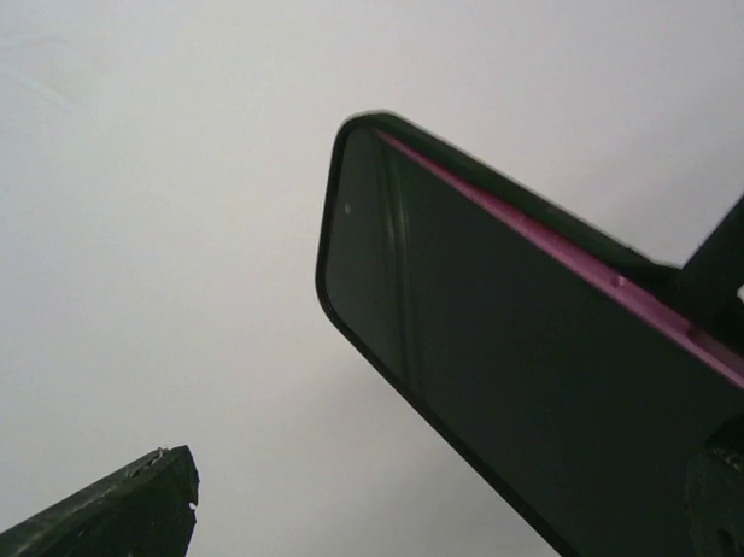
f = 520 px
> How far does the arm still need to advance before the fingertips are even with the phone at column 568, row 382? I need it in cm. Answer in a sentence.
The forward offset of the phone at column 568, row 382 from the gripper's fingertips along the tool axis is 2.8 centimeters.
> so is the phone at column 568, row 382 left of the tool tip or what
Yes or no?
no
